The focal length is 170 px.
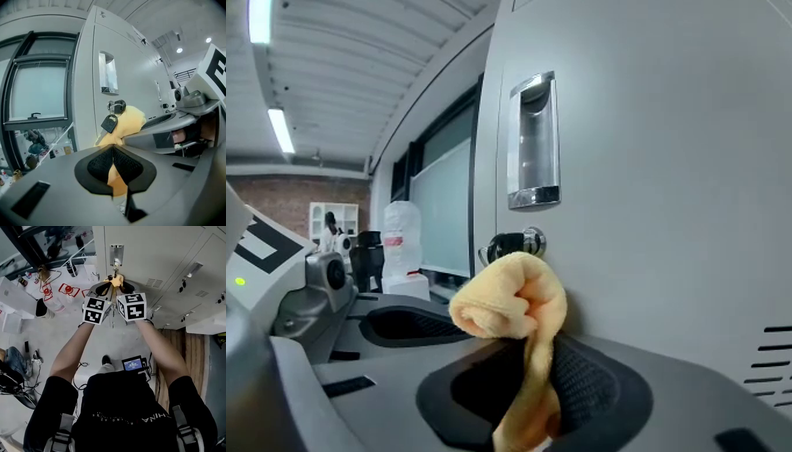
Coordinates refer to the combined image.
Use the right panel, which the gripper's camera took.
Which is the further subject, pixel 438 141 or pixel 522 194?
pixel 438 141

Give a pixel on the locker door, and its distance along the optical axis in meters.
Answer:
[685, 177], 0.057 meters

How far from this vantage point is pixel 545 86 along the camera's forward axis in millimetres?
114

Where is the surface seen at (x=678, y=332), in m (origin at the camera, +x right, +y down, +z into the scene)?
(0.081, 0.052, 0.052)

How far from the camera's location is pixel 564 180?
10.1 centimetres

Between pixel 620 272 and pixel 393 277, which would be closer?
pixel 620 272

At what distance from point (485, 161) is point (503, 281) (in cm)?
10.4

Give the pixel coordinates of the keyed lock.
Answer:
(512, 245)

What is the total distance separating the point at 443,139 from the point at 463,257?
1.543m

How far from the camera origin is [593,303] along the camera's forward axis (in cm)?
8.5

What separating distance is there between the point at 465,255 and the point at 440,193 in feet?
2.608

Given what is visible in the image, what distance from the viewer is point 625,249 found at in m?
0.076

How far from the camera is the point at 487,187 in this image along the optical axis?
148mm

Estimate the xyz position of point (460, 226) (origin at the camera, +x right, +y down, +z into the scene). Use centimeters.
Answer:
(-43.8, -0.3, 161.9)

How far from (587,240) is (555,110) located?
9.0 centimetres

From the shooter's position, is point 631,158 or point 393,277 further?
point 393,277

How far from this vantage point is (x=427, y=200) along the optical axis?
7.145ft

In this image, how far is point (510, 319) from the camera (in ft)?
0.287

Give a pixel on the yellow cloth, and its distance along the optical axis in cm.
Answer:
(507, 294), 9.2 cm

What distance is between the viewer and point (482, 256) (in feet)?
0.475
